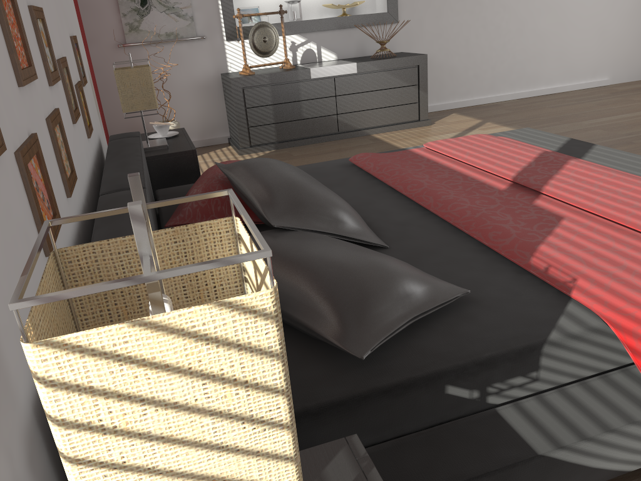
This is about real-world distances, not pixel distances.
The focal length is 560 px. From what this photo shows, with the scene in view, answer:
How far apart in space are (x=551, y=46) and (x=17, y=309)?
6.28 m

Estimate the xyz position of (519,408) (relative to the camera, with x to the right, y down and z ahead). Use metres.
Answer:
(0.44, 0.37, 1.22)

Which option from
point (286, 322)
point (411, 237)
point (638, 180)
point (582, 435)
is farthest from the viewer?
point (638, 180)

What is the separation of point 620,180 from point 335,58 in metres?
3.49

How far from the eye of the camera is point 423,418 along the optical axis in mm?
1182

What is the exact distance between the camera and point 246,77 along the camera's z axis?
4.34 m

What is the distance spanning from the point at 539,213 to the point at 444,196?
0.34 meters

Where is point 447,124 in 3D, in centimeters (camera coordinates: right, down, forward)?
(113, -103, 493)

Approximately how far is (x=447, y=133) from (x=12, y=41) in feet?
12.9

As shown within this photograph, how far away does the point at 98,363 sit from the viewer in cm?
39

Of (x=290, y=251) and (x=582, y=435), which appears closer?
(x=582, y=435)

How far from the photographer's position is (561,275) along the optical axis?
1448mm

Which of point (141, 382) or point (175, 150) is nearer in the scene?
point (141, 382)

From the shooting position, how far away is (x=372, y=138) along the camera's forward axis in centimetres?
466

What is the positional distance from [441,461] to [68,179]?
114 centimetres

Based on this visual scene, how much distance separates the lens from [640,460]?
119cm

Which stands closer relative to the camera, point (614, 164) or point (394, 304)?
point (394, 304)

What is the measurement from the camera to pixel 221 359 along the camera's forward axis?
0.42 meters

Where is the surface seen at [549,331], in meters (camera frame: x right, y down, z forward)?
(0.52, 0.21, 1.27)

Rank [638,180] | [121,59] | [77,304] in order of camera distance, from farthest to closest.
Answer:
[121,59] > [638,180] > [77,304]

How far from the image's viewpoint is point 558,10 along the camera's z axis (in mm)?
5596

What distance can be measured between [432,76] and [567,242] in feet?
13.5

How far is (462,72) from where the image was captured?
5502 millimetres
